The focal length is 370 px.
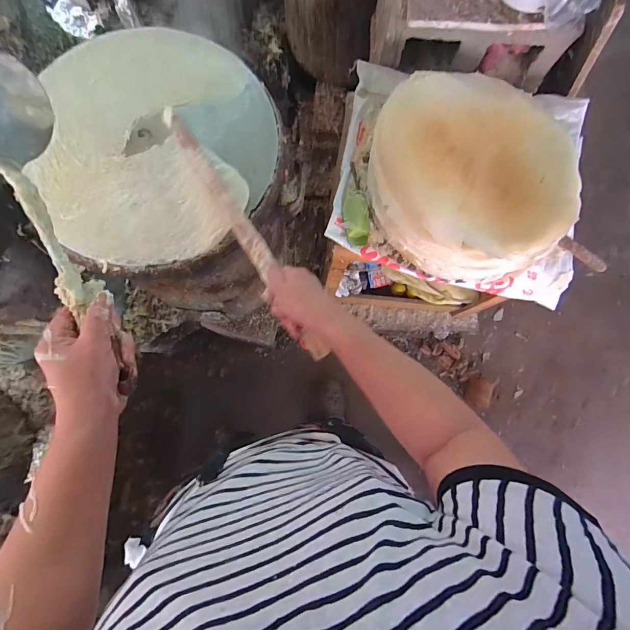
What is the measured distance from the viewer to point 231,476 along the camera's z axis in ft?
1.252

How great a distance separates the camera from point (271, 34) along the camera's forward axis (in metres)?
1.141

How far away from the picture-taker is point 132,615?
23.2 centimetres

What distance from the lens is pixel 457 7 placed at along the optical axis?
0.680 m

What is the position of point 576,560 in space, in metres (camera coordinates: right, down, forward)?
(0.149, 0.140, 0.210)

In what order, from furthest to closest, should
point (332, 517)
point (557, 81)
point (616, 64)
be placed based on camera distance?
point (616, 64) > point (557, 81) > point (332, 517)

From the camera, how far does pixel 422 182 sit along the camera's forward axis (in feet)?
2.036

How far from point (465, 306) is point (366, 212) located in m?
0.574

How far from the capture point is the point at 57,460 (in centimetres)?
30.7

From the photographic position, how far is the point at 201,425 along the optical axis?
129.2 centimetres

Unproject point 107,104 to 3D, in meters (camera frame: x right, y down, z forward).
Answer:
(-0.295, -0.300, 0.522)

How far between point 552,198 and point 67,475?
30.74 inches

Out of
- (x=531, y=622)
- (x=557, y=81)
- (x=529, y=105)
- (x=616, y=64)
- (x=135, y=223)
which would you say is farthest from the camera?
(x=616, y=64)

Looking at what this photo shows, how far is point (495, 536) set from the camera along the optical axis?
0.239 metres

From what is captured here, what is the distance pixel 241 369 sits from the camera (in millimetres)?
1325

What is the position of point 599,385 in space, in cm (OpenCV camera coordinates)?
(104.7, 25.9, 135.8)

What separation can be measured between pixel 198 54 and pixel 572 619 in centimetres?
69.8

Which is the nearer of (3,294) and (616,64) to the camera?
(3,294)

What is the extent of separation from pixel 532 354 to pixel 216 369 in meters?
1.155

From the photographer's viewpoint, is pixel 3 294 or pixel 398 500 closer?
pixel 398 500

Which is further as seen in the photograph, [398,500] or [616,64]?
[616,64]

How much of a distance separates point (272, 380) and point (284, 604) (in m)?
1.129

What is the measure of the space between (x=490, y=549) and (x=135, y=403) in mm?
1341
